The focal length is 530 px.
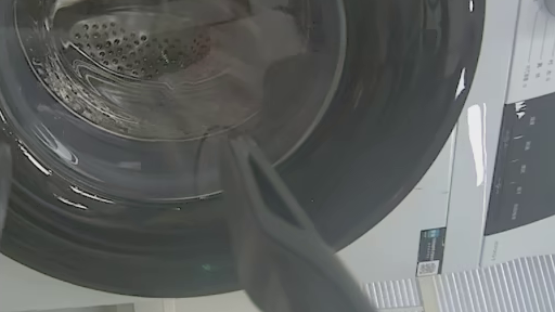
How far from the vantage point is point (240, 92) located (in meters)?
0.499

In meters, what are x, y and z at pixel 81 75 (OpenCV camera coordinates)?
(-0.183, -0.076, 0.475)

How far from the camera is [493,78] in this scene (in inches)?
20.14

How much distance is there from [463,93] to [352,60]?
0.086 meters

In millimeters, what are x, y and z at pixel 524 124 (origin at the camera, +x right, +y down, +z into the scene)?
(219, -31, 551)

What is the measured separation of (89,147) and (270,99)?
0.186 metres

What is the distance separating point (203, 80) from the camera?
0.494 meters

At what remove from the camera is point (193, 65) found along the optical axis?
0.485 meters

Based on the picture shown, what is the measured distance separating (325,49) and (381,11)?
0.178 ft

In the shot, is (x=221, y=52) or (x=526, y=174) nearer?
(x=221, y=52)

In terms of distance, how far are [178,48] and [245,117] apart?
91 mm

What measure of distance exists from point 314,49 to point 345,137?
0.263ft

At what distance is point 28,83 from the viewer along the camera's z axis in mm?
460

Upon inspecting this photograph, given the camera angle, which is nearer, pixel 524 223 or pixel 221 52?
pixel 221 52

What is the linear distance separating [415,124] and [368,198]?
0.256ft

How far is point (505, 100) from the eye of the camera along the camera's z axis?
20.79 inches

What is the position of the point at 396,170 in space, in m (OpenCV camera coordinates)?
(0.095, 0.012, 0.488)

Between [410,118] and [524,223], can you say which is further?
[524,223]

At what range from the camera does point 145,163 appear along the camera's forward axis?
1.762 feet

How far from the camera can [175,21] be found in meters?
0.459

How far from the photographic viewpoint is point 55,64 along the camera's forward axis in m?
0.464
